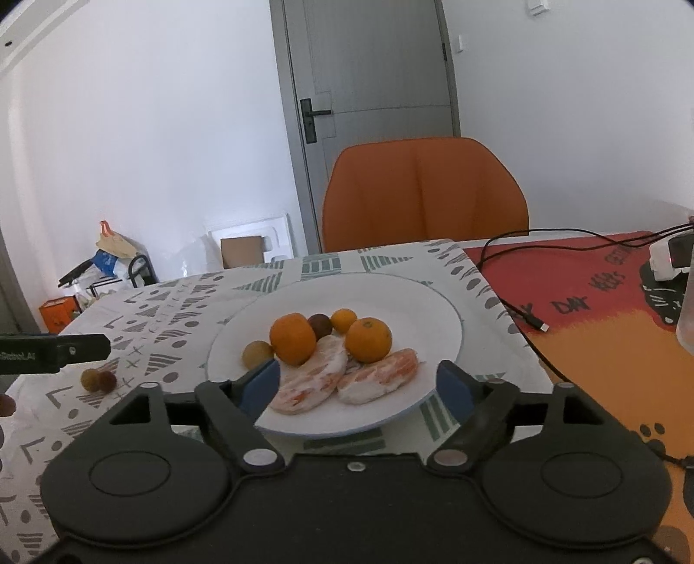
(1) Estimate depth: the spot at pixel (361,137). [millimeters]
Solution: approximately 1542 millimeters
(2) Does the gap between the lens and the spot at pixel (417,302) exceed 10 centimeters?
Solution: yes
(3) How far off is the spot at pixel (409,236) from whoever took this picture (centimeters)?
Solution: approximately 74.8 centimeters
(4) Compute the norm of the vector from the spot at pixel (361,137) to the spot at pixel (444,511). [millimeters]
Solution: approximately 1700 millimeters
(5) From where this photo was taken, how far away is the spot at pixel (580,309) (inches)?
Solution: approximately 11.9 inches
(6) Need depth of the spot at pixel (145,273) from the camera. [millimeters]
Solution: approximately 1688 millimeters
